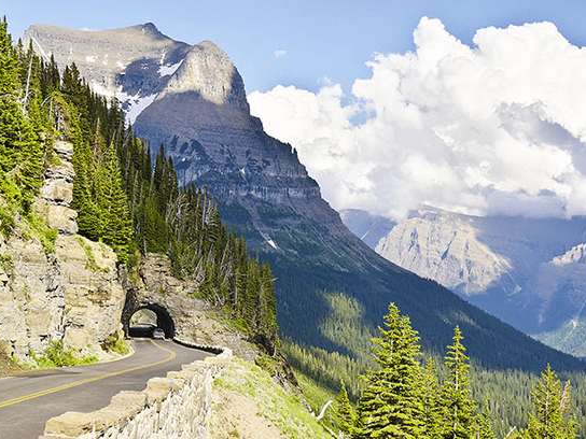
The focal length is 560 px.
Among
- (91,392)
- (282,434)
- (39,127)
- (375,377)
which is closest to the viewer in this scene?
(91,392)

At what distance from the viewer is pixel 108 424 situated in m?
10.1

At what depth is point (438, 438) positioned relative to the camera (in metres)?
46.3

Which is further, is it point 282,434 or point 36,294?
point 36,294

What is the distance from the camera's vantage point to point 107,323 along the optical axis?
46.2m

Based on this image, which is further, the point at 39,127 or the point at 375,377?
the point at 39,127

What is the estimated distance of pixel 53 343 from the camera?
3486 cm

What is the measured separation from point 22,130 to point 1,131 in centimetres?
562

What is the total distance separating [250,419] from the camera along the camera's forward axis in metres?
26.3

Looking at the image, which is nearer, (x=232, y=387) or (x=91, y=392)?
(x=91, y=392)

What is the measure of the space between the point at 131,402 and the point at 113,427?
5.86 ft

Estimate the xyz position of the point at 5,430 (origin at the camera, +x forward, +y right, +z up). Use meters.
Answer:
(13.10, -6.93, -5.11)

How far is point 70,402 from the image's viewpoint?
1768 cm

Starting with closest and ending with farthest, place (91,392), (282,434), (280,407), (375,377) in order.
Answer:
(91,392) → (282,434) → (280,407) → (375,377)

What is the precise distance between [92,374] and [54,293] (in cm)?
1045

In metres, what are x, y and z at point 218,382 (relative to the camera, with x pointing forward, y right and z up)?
(27.19, -3.68, -7.98)

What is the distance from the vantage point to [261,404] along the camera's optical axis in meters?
29.2

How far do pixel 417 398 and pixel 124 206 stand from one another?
50328mm

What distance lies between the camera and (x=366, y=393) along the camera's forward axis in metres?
37.8

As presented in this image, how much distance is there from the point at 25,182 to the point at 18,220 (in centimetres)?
763

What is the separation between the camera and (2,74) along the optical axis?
44.3 m

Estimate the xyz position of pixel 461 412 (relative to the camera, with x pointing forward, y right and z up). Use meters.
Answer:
(49.35, 14.46, -16.69)

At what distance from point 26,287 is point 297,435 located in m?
17.6
